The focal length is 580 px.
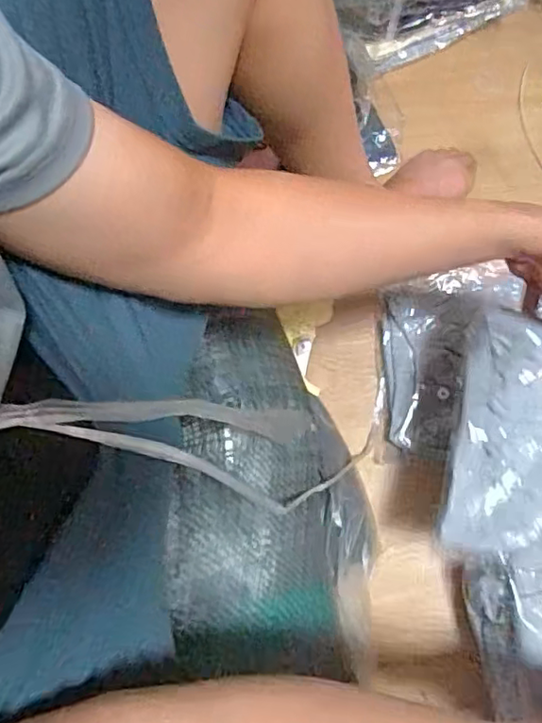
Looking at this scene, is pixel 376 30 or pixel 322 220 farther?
pixel 376 30

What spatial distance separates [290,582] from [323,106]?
1.276 ft

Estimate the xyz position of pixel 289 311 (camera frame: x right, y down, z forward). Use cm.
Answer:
(2.2, -5.6, 60.5)

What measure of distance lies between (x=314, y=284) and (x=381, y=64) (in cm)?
48.6

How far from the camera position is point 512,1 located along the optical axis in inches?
25.87

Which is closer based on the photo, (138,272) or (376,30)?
(138,272)

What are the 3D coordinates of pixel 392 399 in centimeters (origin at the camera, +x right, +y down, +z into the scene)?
(13.2, 3.7, 62.0)

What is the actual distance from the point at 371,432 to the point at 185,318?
0.28 metres

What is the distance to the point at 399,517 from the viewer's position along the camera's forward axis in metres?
0.61

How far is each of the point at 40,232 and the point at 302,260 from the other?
0.15m

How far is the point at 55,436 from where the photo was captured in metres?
0.30

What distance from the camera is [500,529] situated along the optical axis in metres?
0.47

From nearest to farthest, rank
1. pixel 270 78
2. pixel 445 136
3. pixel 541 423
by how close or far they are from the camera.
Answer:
1. pixel 270 78
2. pixel 541 423
3. pixel 445 136

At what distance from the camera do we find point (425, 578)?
0.59 m

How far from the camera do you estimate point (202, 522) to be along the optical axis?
508 mm

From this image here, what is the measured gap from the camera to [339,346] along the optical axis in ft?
2.13

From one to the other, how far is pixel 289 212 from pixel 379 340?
32.4 centimetres

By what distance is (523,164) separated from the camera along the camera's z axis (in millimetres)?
655

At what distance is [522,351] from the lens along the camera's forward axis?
0.46m

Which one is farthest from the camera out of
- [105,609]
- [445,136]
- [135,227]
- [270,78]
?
[445,136]

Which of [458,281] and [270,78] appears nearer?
[270,78]

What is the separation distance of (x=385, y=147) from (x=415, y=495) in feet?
1.33

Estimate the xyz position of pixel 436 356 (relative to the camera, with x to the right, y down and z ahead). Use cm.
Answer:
(17.9, -0.8, 61.0)
